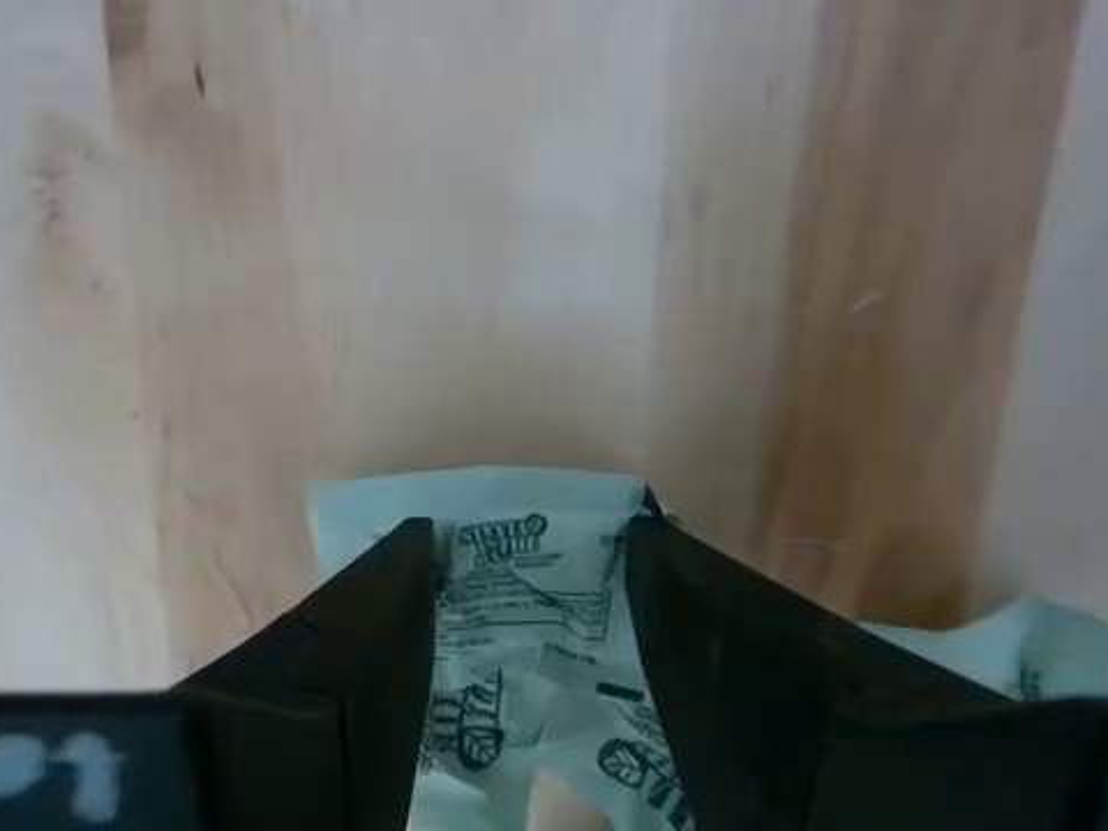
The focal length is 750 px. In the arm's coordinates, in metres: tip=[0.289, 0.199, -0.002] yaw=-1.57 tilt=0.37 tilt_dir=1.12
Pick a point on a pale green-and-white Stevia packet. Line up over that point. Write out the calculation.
Pale green-and-white Stevia packet: pixel (541, 700)
Going straight down, the gripper lands at: (540, 553)
Error right in the image ≈ 0.001 m
Error up in the image ≈ -0.023 m
Image right, in the arm's axes = (cos(yaw), sin(yaw)) = (cos(-1.57), sin(-1.57)) = (0.001, -1.000)
Image up, in the arm's axes = (-sin(yaw), cos(yaw)) = (1.000, 0.001)
Move = error right × image right + error up × image up = 0.001 × (0.001, -1.000) + (-0.023) × (1.000, 0.001) = (-0.023, -0.001) m
Goal = tip + move = (0.289, 0.199) + (-0.023, -0.001) = (0.266, 0.198) m
Distance to move = √((-0.023)² + (-0.001)²) = 0.023 m
Lined up already (within 0.02 m)? 0.023 ≥ 0.02, so no
